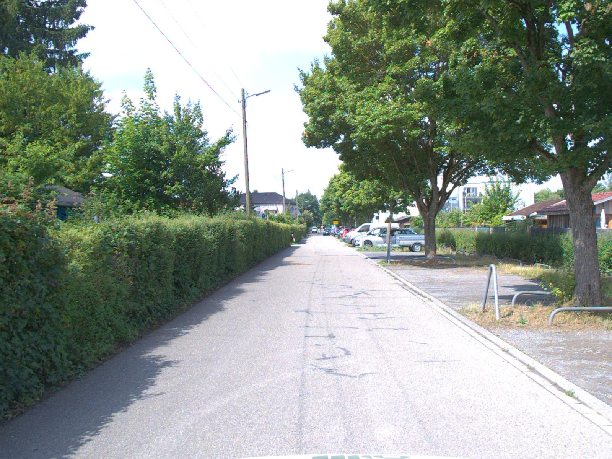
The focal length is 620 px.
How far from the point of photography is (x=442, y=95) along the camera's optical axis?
1345cm

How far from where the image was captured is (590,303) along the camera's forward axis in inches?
405

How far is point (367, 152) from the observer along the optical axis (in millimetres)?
27563

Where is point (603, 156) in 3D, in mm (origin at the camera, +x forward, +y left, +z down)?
(9811, -4797, -1125)

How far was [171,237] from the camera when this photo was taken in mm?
11702

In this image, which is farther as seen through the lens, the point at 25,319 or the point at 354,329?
the point at 354,329

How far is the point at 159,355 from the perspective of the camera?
7.31 metres

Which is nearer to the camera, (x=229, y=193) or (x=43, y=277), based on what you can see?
(x=43, y=277)

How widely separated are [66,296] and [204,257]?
7628 mm

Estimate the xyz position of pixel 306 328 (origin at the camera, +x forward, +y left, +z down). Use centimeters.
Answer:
(932, -1, 142)

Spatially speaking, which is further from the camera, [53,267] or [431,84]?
[431,84]

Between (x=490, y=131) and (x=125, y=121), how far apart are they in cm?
1784

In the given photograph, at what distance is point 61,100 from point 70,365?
19.2 meters

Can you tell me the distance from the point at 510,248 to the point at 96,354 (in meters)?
25.6

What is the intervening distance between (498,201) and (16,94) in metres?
33.2

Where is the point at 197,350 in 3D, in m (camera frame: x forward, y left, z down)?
(7.63, 1.32, 1.42)

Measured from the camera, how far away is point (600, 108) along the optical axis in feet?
31.1

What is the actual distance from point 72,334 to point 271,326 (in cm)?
371

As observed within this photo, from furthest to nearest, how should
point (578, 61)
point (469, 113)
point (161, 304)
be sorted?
point (469, 113) > point (161, 304) > point (578, 61)

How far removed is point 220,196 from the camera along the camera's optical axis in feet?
75.7

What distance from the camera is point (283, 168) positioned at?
65871 mm

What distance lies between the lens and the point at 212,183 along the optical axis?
72.4 ft

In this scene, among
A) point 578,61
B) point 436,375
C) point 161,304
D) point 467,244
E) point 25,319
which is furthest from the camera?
point 467,244
